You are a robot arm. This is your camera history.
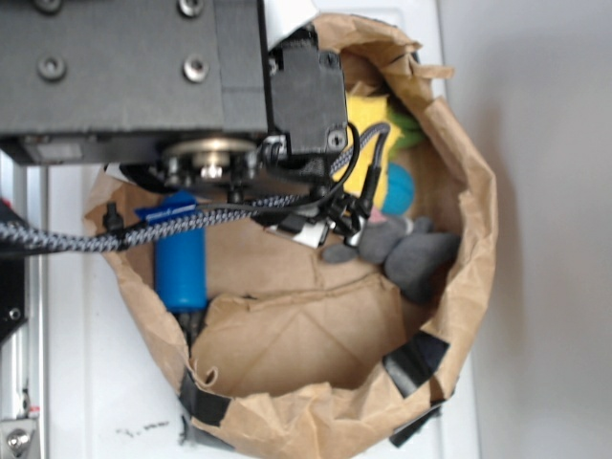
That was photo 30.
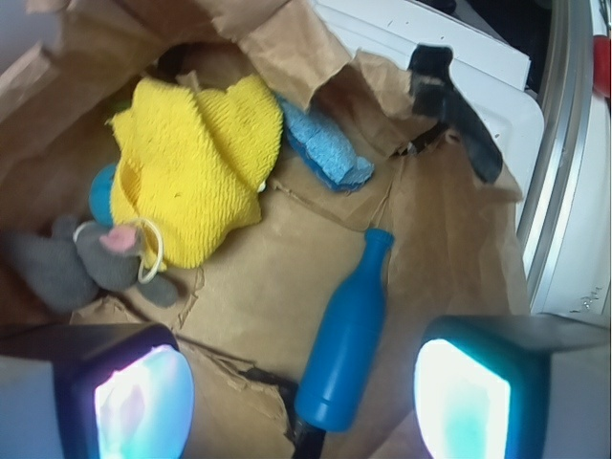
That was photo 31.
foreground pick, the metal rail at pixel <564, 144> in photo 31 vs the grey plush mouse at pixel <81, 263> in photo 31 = grey plush mouse
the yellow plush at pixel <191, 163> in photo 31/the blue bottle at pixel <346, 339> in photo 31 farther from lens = blue bottle
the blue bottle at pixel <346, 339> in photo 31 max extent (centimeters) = 10.9
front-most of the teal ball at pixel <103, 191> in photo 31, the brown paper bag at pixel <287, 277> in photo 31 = teal ball
